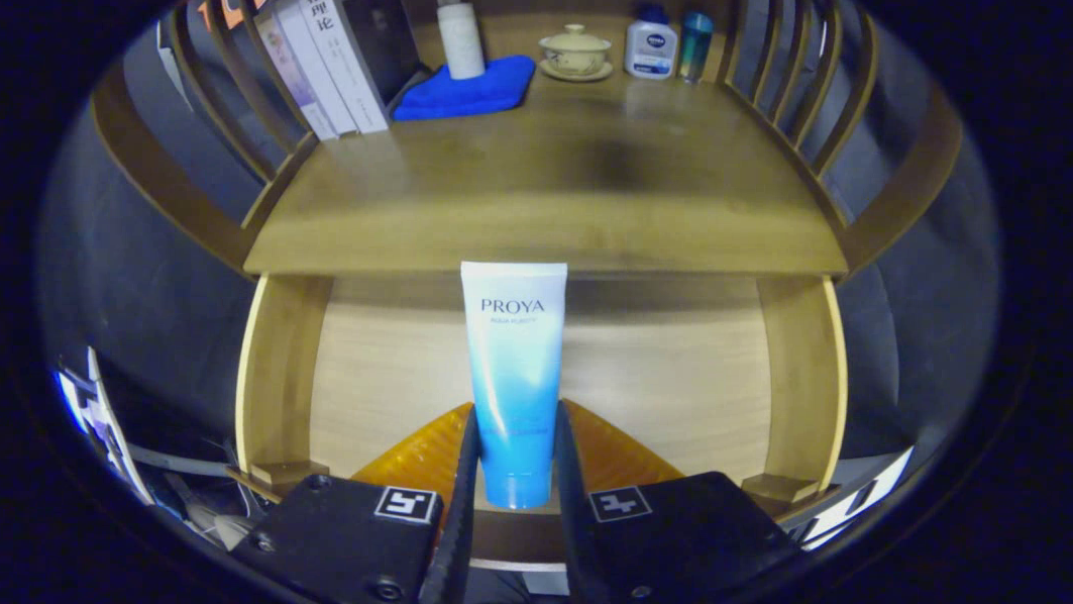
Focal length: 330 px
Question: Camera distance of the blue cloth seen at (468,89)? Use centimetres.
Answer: 29.1 cm

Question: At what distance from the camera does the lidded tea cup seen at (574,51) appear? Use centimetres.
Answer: 26.4 cm

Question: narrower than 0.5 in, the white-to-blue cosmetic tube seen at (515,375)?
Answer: no

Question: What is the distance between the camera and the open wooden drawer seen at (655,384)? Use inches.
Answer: 10.3 in

